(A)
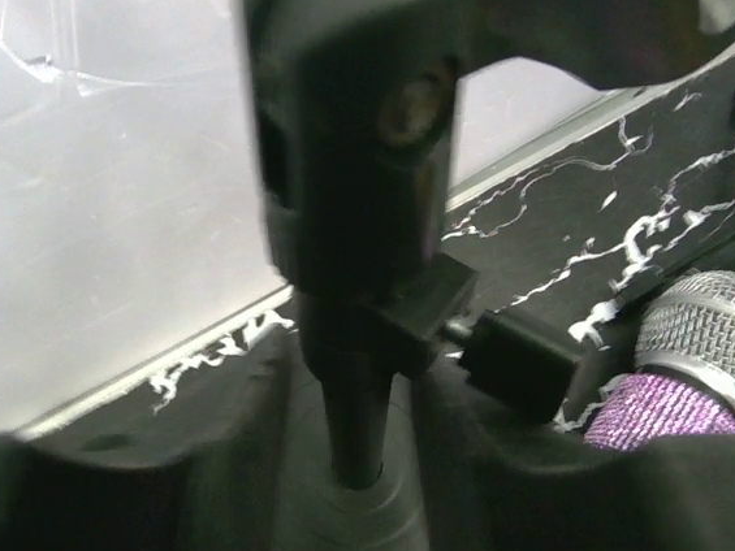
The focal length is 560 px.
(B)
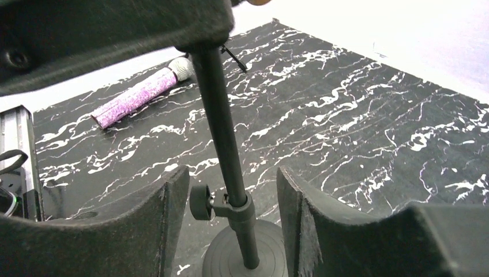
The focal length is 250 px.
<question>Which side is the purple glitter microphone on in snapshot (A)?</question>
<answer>right</answer>
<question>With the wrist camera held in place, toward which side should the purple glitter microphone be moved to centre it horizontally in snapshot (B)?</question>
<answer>right</answer>
